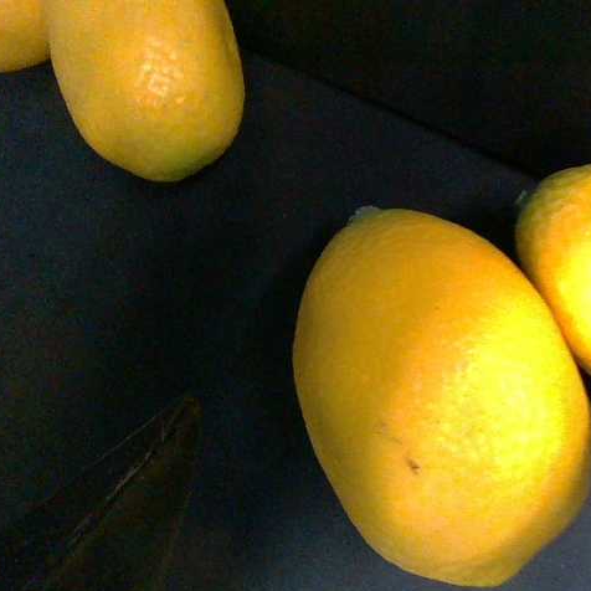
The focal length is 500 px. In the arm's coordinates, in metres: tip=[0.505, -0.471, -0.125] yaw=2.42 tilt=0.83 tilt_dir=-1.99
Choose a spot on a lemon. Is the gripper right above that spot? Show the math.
Lemon: pixel (443, 399)
Where the gripper would land: (401, 414)
Offset right in the image ~ 0.011 m
Offset up in the image ~ 0.001 m
Image right, in the arm's axes = (cos(yaw), sin(yaw)) = (cos(2.42), sin(2.42)) = (-0.751, 0.661)
Image up, in the arm's axes = (-sin(yaw), cos(yaw)) = (-0.661, -0.751)
Move = offset right * image right + offset up * image up = 0.011 * (-0.751, 0.661) + 0.001 * (-0.661, -0.751) = (-0.009, 0.007) m
Goal = tip + move = (0.505, -0.471) + (-0.009, 0.007) = (0.496, -0.464) m
Length of the move = sqrt((-0.009)**2 + 0.007**2) = 0.011 m
Lined up (within 0.02 m)? 0.011 < 0.02, so yes
